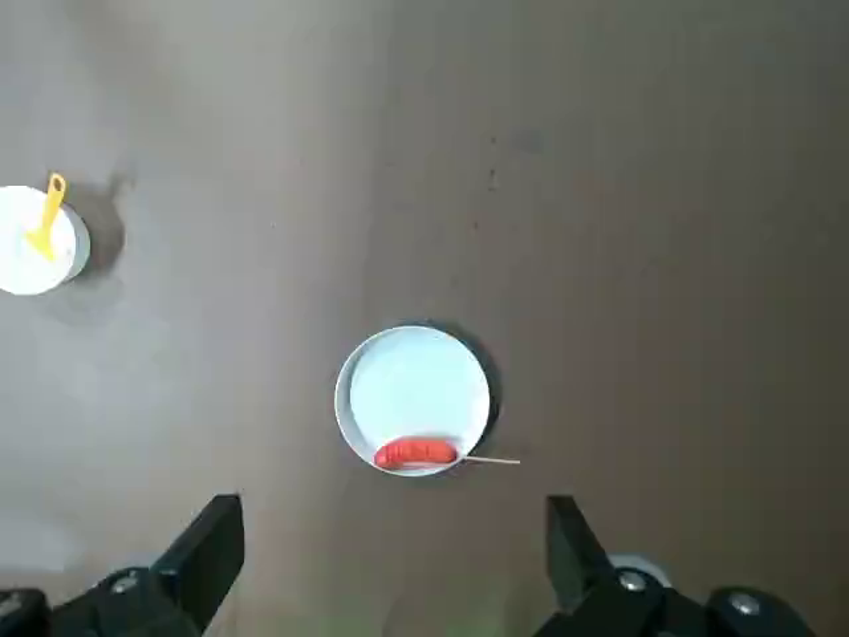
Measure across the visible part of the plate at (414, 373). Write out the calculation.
Real size ≈ 18.4 cm
Opposite edges: (334, 399), (488, 390)
Apparent size = √((488 − 334)² + (399 − 390)²) = 154 px
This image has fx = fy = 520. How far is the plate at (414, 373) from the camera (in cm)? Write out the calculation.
Distance from the camera = focal length × real size ÷ apparent size = 520 × 18.4 ÷ 154 = 62.1 cm
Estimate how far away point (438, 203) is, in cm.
60.2
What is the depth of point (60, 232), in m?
0.58
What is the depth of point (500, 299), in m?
0.61
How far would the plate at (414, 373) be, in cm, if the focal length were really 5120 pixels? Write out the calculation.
Distance from the camera = focal length × real size ÷ apparent size = 5120 × 18.4 ÷ 154 = 611.7 cm
